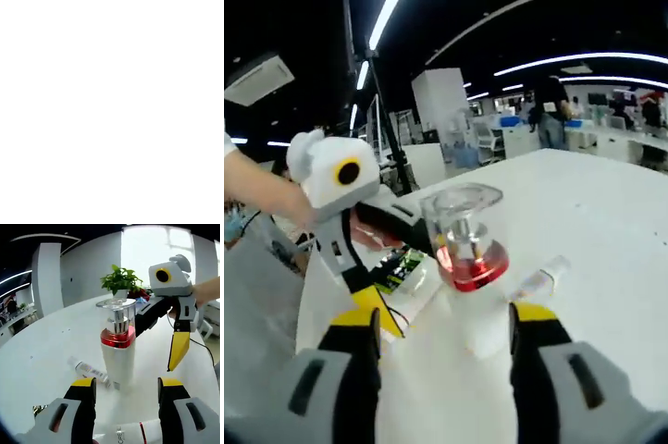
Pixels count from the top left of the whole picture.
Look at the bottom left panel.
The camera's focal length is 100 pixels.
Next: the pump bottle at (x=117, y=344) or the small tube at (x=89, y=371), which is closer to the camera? Going with the pump bottle.
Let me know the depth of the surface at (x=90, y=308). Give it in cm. Close to 77.3 centimeters.
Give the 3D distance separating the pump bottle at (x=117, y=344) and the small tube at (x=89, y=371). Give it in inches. ~4.8 inches
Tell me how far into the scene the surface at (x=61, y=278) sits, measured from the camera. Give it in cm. The surface at (x=61, y=278) sits about 265.1 centimeters away.
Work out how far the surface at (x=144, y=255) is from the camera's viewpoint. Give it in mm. The camera is 1527 millimeters from the surface at (x=144, y=255).
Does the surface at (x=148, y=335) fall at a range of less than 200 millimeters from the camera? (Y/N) N
